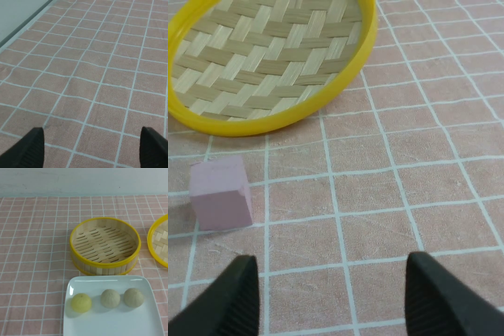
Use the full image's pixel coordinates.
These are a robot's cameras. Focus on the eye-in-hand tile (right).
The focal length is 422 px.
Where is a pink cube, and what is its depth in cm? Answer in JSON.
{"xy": [220, 194], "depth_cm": 26.8}
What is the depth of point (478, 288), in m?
0.24
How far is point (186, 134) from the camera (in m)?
0.37
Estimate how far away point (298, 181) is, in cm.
31.8
